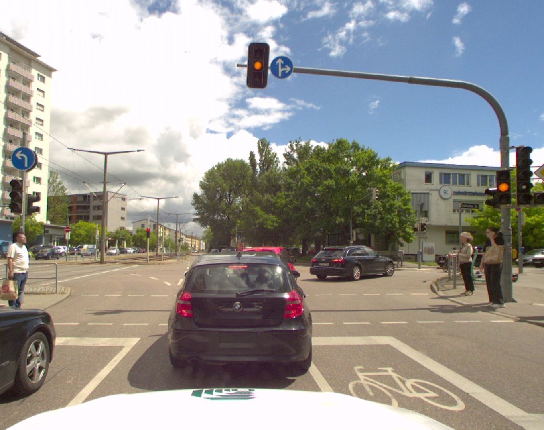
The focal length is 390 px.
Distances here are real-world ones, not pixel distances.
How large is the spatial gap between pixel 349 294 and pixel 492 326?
15.5 ft

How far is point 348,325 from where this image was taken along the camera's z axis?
7.12 metres

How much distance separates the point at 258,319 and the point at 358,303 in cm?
632

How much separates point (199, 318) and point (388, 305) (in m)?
6.68

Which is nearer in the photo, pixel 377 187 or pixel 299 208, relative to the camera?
pixel 377 187

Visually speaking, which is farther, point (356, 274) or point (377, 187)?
point (377, 187)

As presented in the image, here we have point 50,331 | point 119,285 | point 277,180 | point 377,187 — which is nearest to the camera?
point 50,331

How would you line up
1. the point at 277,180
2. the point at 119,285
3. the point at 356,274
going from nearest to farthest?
the point at 119,285
the point at 356,274
the point at 277,180

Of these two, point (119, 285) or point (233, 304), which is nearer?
point (233, 304)

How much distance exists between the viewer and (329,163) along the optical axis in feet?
131

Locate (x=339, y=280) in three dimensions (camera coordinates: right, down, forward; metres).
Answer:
(2.67, 2.70, 16.42)

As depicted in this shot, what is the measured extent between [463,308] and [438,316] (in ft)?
4.02

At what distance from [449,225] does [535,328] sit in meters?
41.6

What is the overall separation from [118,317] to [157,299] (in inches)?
108

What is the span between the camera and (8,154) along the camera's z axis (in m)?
8.82

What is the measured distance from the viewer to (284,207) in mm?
46229

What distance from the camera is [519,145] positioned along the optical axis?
10.1m

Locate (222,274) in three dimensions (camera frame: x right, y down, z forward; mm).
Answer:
(-783, 895, 5834)

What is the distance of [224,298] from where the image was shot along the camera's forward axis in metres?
4.13

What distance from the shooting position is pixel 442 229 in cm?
4656

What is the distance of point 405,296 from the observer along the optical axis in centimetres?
1120

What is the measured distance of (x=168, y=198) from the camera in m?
62.1

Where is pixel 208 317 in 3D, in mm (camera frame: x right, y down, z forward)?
(-714, 1117, 4171)
